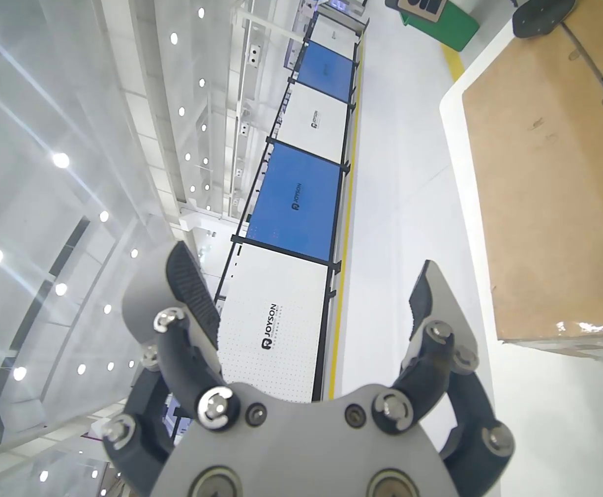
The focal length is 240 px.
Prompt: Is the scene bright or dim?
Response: Bright, with many ceiling lights

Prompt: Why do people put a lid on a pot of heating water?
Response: A lid traps heat and steam, so the water boils faster.

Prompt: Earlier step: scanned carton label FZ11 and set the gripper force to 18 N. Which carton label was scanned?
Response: Carton label FZ11

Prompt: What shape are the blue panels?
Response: Rectangular

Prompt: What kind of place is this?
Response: It is a large indoor industrial space with white and blue partition panels.

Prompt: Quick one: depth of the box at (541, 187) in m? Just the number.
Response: 0.18

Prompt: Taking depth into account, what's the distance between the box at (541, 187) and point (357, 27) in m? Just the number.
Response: 6.73

